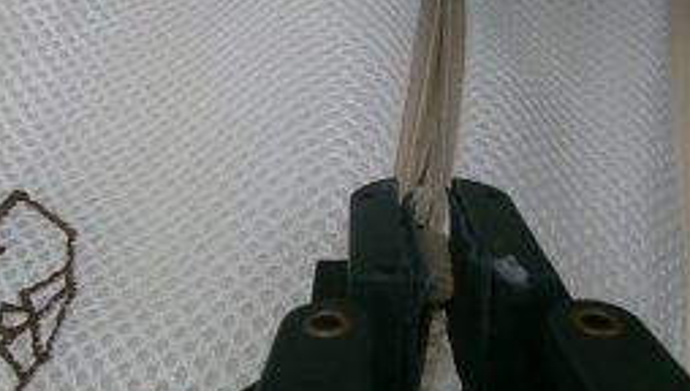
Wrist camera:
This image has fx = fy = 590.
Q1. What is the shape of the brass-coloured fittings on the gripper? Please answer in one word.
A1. Round

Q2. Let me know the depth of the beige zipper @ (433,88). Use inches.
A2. From where the picture was taken, the beige zipper @ (433,88) is about 6.4 in away.

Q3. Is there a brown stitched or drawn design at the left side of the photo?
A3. Yes, there is.

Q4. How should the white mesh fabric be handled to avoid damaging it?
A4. It should be handled gently, without snagging or tearing the mesh.

